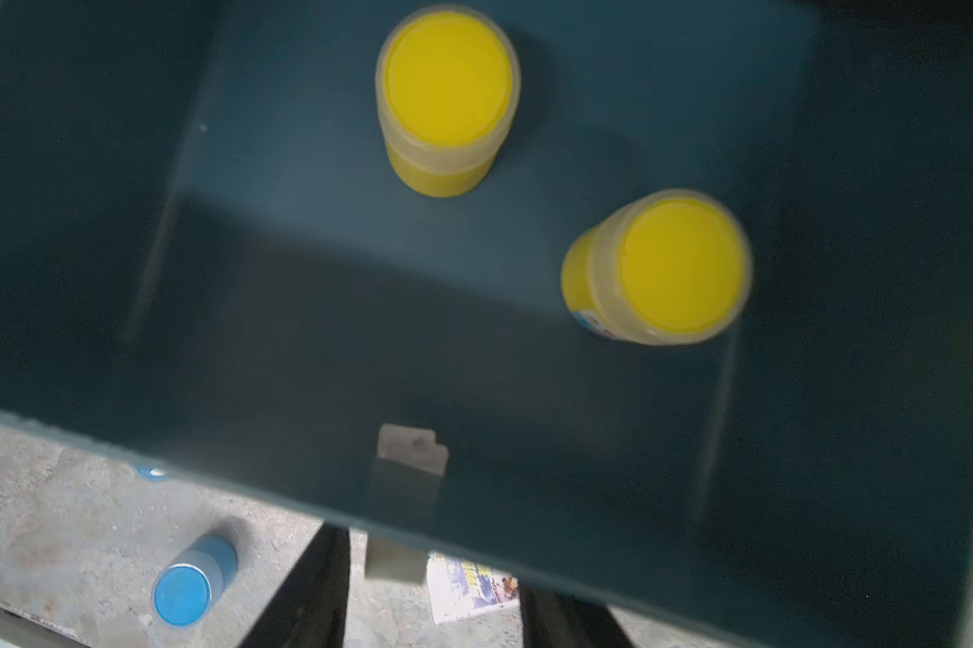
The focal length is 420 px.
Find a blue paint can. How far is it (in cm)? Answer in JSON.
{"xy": [190, 584], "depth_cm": 24.0}
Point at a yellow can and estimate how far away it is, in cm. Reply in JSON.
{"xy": [448, 74], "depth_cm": 10.1}
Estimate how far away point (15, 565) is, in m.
0.26
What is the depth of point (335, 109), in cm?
14.1
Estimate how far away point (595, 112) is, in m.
0.14
